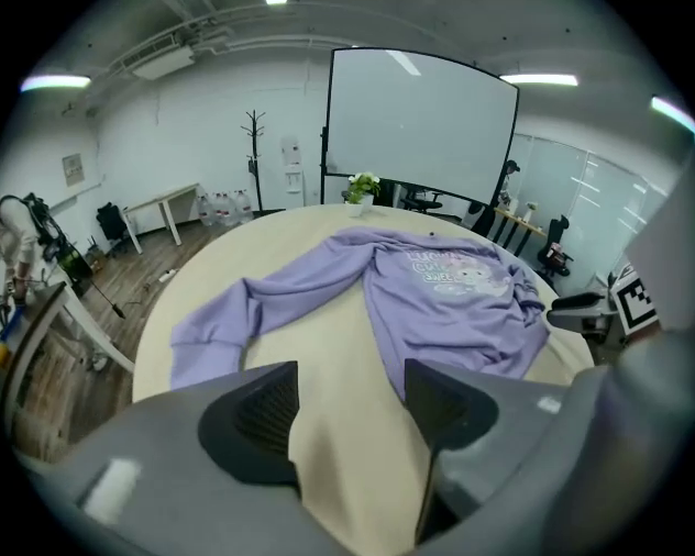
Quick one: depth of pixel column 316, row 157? About 230.0 centimetres
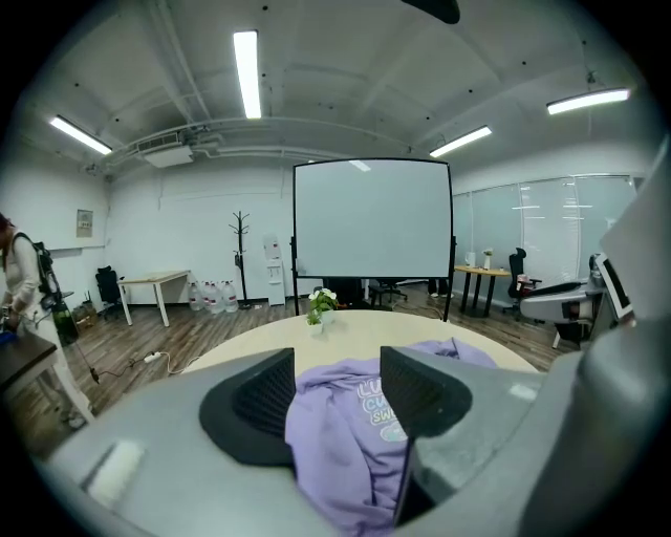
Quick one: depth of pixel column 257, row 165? About 255.2 centimetres
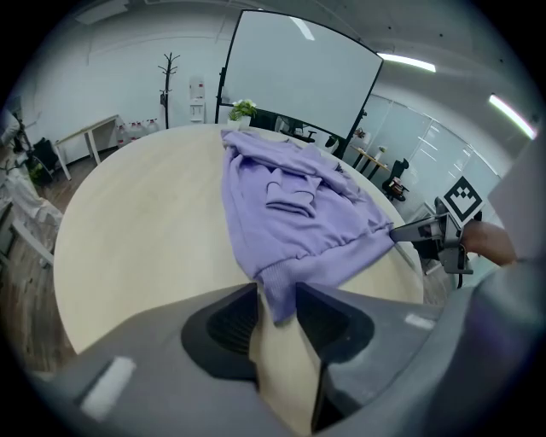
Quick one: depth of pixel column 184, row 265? About 10.2 centimetres
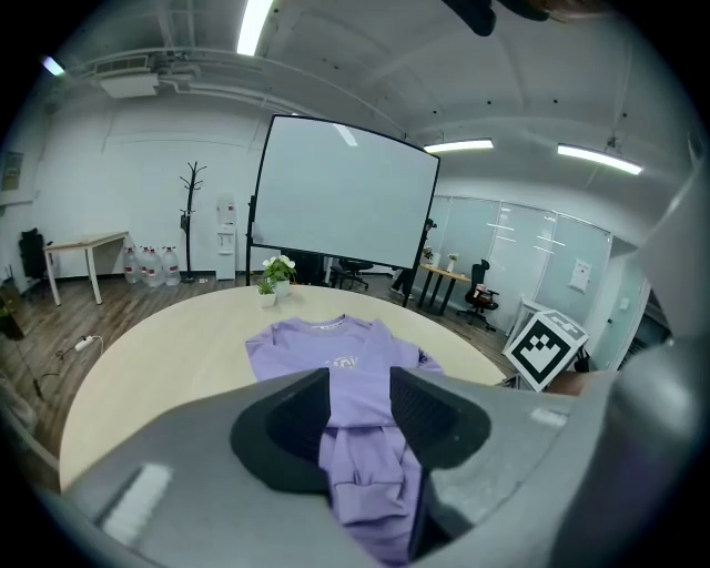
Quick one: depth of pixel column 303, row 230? About 102.7 centimetres
